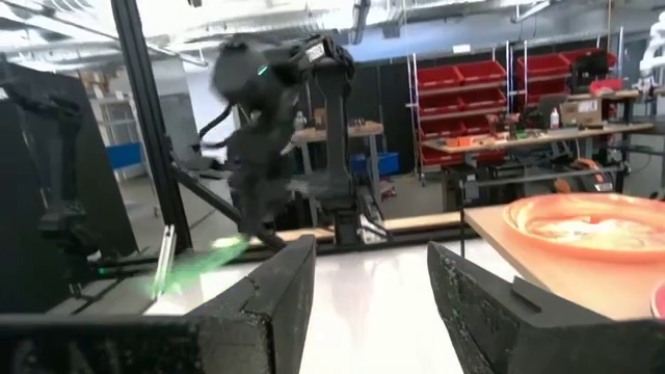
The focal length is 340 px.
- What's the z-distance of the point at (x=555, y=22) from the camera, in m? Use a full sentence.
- The depth of the point at (x=555, y=22) is 4.28 meters.
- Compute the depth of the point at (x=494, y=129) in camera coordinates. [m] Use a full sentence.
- The range from the camera to the point at (x=494, y=129) is 3.14 meters.
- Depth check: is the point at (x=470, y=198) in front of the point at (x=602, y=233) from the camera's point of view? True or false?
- false
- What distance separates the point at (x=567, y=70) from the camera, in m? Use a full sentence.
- The camera sees the point at (x=567, y=70) at a depth of 3.55 meters.
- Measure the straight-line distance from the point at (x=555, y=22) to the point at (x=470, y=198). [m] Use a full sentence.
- The Euclidean distance from the point at (x=555, y=22) to the point at (x=470, y=198) measures 3.20 meters.
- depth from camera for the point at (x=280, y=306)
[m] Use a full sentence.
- Looking through the camera, the point at (x=280, y=306) is about 0.07 meters away.
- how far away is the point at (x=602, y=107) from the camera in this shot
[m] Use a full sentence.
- The camera is separated from the point at (x=602, y=107) by 3.01 meters.
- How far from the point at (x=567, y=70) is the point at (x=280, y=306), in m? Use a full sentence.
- The distance of the point at (x=280, y=306) from the point at (x=567, y=70) is about 4.48 meters.
